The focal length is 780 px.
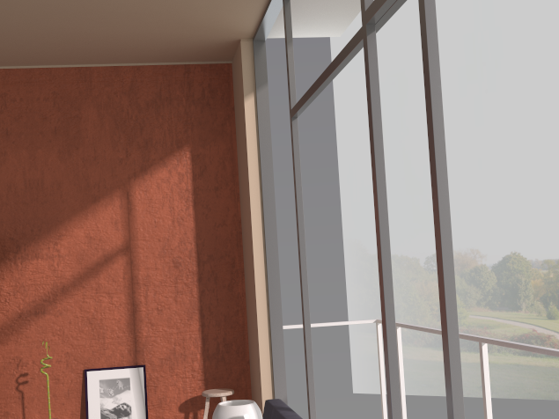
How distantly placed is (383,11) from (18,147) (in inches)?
153

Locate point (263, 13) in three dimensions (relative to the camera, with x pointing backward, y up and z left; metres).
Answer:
(-5.15, 1.28, 0.11)

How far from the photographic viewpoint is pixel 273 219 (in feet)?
18.2

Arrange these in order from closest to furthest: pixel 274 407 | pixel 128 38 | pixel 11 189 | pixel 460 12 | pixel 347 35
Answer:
pixel 274 407 < pixel 128 38 < pixel 11 189 < pixel 460 12 < pixel 347 35

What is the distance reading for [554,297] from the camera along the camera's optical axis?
20752 mm

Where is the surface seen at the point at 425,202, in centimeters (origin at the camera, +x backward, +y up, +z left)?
(-2258, 21, -418)

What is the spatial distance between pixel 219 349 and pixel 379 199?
3.41 m

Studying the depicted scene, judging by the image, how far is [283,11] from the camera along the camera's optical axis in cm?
472

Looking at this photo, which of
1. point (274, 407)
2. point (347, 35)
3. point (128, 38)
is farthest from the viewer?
point (347, 35)

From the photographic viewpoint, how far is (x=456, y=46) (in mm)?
22331

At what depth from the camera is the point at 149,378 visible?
5902mm

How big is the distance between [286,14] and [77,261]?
2.52m

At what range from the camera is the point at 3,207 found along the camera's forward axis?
5.83 meters

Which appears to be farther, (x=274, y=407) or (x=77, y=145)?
(x=77, y=145)

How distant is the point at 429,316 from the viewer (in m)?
22.4

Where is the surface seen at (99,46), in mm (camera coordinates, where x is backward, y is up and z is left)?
(-5590, 1168, 1293)

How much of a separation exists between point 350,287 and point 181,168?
17996mm

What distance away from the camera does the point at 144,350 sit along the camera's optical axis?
5.92 m

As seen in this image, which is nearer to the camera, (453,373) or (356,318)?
(453,373)

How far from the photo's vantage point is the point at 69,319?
5843mm

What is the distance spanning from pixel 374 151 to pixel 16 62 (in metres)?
3.84

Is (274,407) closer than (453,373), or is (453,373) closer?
(453,373)

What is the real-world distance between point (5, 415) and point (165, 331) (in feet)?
4.38
